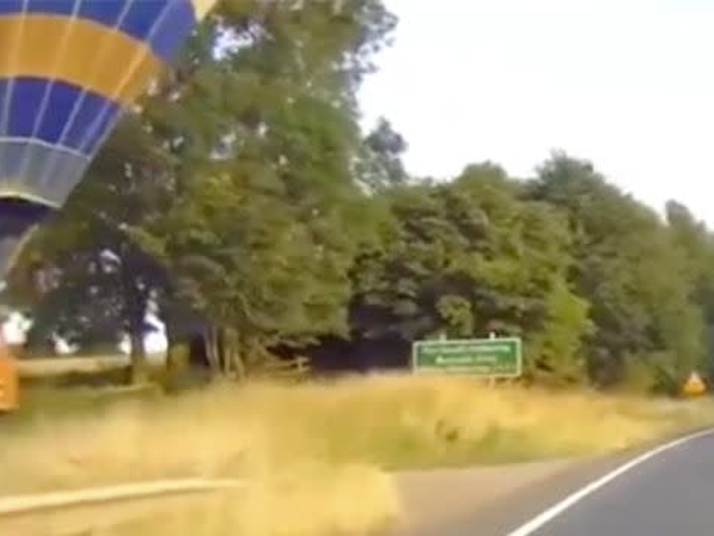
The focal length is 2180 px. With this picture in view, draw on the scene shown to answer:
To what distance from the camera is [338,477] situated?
24664mm

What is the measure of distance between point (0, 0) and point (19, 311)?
2406cm

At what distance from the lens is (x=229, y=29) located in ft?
169

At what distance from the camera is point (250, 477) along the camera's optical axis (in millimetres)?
23055

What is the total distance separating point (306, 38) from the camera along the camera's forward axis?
51998 mm

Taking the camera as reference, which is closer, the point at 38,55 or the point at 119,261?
the point at 38,55

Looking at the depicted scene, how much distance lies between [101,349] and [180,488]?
115ft

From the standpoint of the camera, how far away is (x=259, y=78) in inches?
1994

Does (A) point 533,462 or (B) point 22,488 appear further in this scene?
(A) point 533,462

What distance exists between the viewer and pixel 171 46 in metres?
32.3

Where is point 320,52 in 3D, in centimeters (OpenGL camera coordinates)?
(-88, 518, -5246)

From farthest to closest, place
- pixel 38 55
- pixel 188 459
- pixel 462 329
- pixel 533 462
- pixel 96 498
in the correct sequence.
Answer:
pixel 462 329 → pixel 533 462 → pixel 38 55 → pixel 188 459 → pixel 96 498

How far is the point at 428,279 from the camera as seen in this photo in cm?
7097

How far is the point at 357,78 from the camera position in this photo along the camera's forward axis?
56.9 m

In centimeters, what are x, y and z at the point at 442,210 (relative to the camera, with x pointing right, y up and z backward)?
(291, 195, -7446)

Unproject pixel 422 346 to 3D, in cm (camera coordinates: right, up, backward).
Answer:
(155, -186, -5173)

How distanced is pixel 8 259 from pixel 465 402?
17.3 meters

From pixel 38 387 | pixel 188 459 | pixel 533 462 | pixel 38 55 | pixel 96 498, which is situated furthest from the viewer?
pixel 533 462

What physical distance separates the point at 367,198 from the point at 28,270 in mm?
9607

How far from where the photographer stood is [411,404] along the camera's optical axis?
44800 millimetres

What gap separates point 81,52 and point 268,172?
69.1 feet

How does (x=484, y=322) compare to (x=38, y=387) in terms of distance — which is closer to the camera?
(x=38, y=387)

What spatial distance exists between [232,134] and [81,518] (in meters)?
34.2
